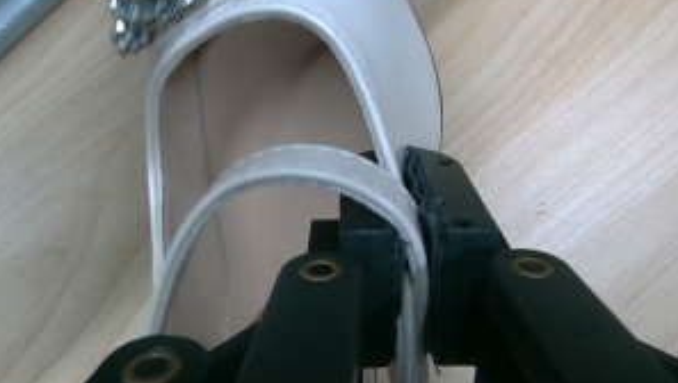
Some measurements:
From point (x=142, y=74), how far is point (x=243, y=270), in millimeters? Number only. 71
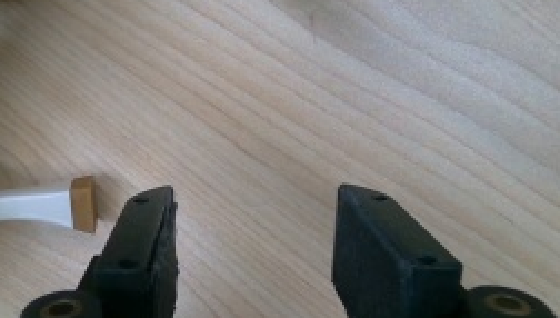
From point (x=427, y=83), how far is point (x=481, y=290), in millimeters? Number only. 102
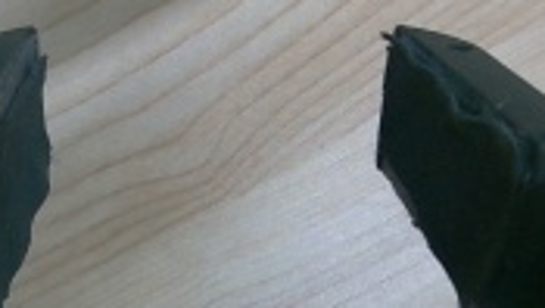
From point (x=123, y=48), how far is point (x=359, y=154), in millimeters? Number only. 64
